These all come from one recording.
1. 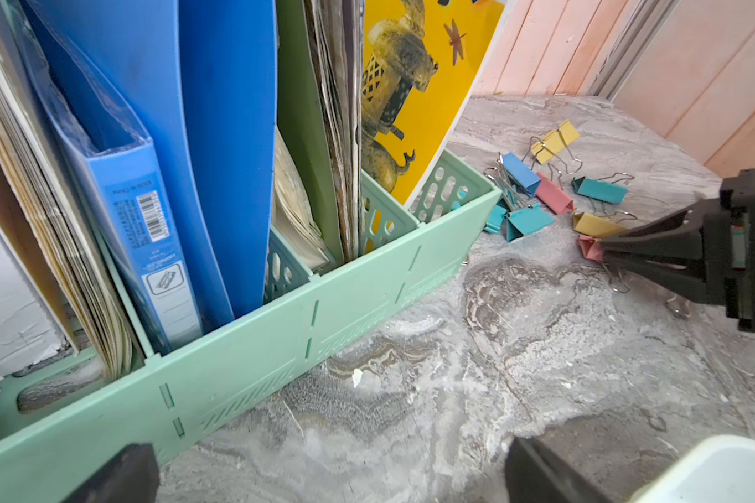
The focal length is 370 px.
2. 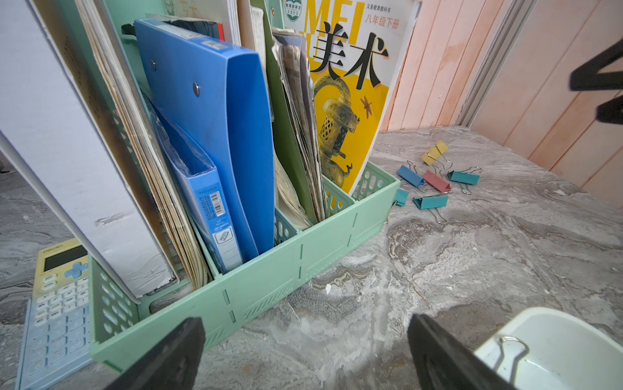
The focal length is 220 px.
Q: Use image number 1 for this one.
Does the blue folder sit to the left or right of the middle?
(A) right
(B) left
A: B
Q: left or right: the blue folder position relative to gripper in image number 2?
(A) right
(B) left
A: B
